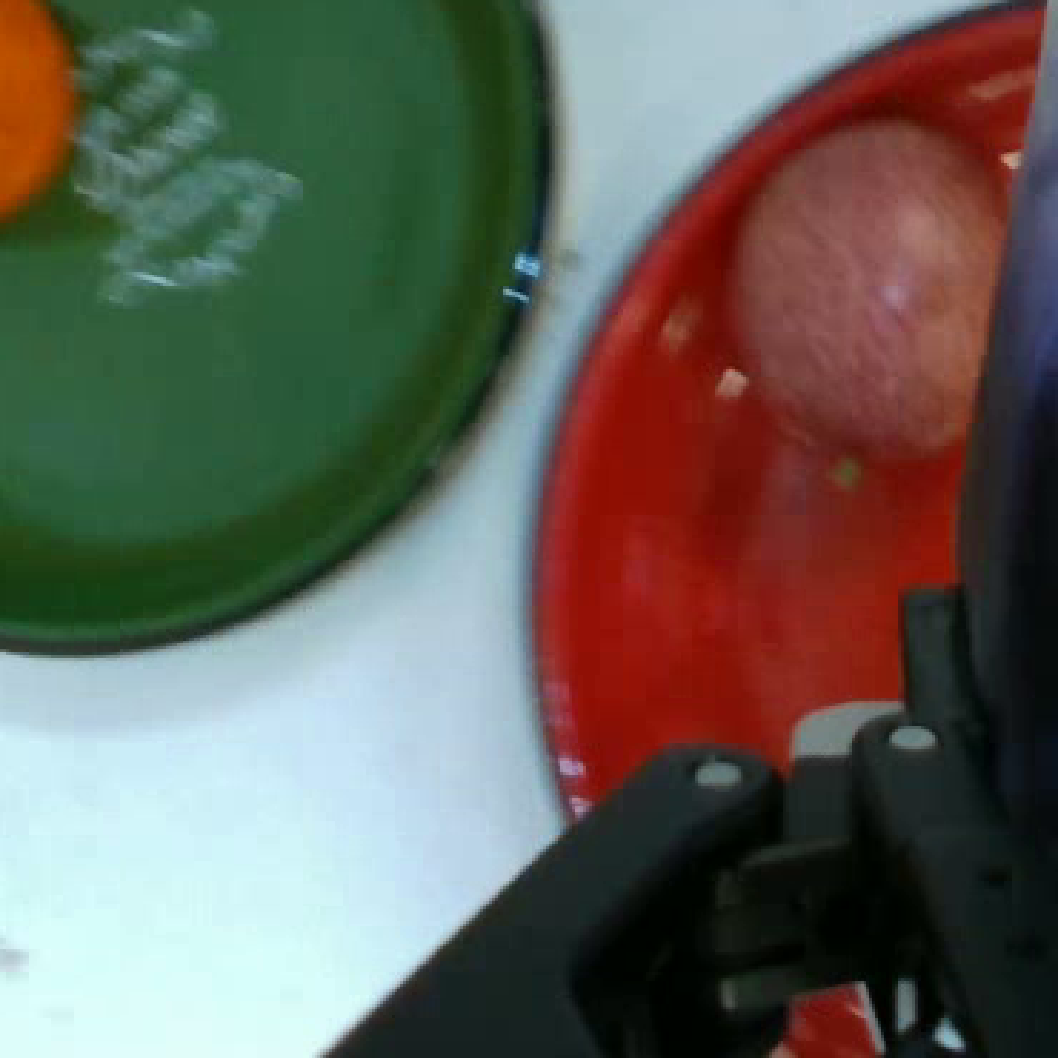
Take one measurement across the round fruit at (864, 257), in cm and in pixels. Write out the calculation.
Actual size ~ 7.0 cm
Edge pixels: (832, 446), (889, 119)
Size in pixels = sqrt((889 - 832)**2 + (446 - 119)**2) = 332 px
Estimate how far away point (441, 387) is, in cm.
38.7
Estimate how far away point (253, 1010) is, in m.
0.399
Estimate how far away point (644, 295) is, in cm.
35.7
